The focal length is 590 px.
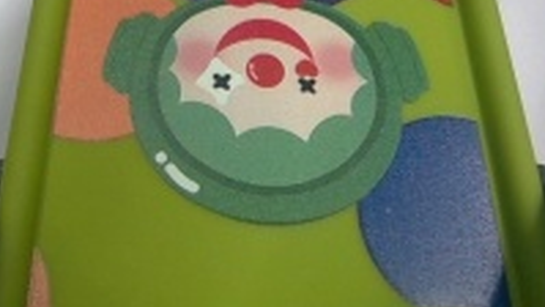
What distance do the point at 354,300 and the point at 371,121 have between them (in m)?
0.023

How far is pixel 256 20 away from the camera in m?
0.083

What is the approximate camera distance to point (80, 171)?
7.4 centimetres

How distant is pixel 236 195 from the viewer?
0.073 metres

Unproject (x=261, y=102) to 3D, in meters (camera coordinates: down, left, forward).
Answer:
(-0.007, 0.002, 0.078)

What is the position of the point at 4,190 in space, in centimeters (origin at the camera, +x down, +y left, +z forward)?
(0.5, 3.4, 7.2)

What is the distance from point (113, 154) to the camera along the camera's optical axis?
2.94 inches

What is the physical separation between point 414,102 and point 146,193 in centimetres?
3.7

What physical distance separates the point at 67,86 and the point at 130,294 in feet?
0.097

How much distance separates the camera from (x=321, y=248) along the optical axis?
0.072 m

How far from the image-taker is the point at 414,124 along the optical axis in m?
0.079

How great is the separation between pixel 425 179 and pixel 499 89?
0.053 ft

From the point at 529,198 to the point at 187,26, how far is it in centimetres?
4.9

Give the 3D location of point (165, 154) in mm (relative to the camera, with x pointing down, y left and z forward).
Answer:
(0, 14, 75)

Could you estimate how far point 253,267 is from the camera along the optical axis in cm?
7.0

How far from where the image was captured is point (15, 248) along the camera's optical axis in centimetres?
6.9

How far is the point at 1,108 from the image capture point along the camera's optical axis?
0.541ft
